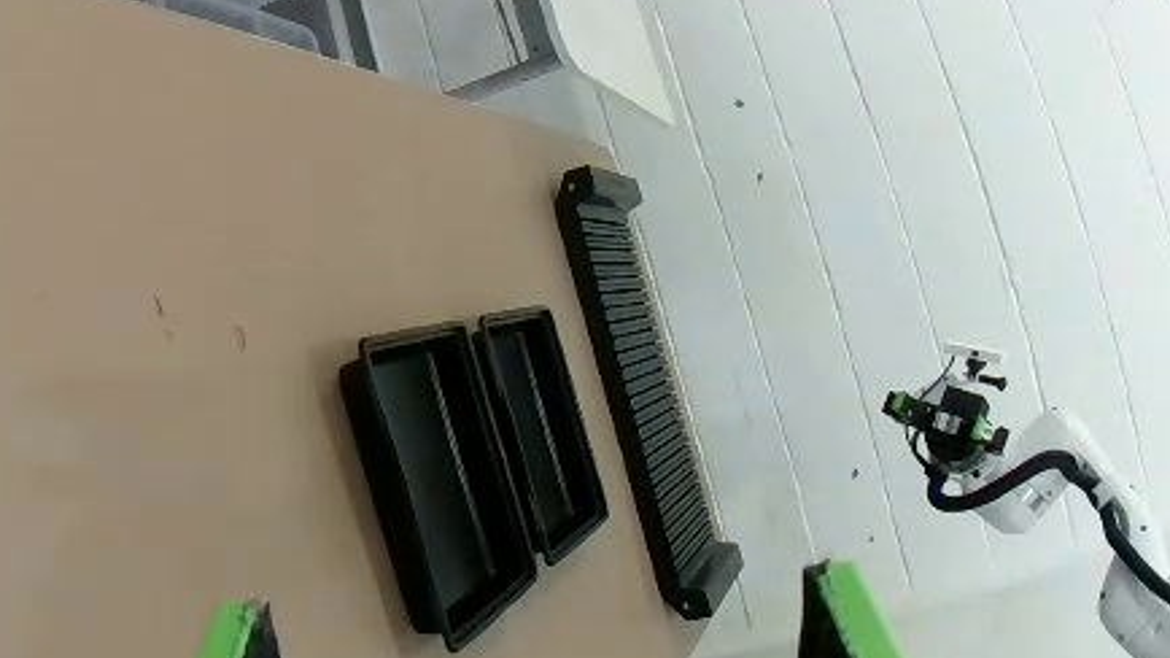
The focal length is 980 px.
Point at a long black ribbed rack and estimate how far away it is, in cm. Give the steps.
Pixel: (699, 564)
Endpoints: (587, 169), (711, 613)
Size in pixels = sqrt((711 - 587)^2 + (613 - 169)^2) = 461 px
True size ≈ 47.5 cm
Depth = focal length * true size / size in pixels = 980 * 47.5 / 461 = 101.0 cm
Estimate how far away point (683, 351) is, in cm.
215.0
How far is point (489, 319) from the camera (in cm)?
70.2
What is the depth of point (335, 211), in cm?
60.8
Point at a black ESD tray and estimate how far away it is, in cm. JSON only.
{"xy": [413, 389], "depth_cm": 63.3}
